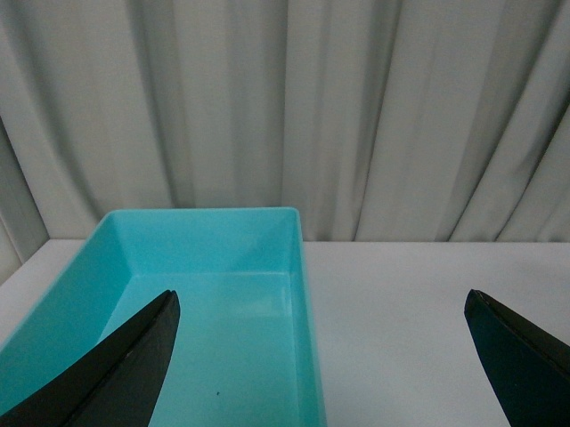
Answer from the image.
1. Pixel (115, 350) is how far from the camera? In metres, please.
Looks like 0.074 metres.
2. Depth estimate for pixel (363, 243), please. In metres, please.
Its depth is about 0.571 metres.
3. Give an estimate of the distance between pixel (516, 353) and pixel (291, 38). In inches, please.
approx 15.6 inches
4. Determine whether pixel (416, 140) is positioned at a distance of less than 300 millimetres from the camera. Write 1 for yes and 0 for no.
0
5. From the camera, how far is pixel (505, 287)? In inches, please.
It's 19.2 inches away.
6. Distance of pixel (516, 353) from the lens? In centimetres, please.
Looks like 8.1 centimetres.
